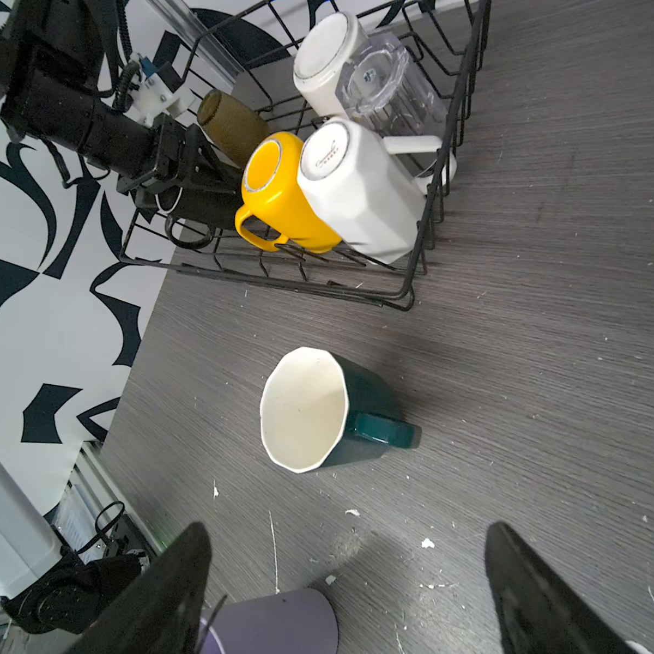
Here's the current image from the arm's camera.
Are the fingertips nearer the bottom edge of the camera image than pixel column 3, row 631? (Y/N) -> N
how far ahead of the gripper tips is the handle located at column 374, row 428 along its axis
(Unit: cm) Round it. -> 13 cm
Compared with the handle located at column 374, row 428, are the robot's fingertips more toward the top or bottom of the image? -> bottom
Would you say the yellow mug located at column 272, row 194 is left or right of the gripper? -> left
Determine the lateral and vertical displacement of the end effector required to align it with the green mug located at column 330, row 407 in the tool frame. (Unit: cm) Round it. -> 2 cm to the left, then 12 cm down
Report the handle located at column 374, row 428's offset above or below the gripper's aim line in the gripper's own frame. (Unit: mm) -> 76 mm down
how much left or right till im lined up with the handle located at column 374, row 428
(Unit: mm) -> 12 mm to the right
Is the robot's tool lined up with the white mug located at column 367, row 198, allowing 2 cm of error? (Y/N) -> N
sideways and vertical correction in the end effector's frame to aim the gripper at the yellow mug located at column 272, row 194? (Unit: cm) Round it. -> 7 cm to the left, then 4 cm up
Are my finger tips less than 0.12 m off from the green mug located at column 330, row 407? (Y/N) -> N
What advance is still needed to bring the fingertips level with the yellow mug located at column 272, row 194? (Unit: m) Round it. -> 0.28 m
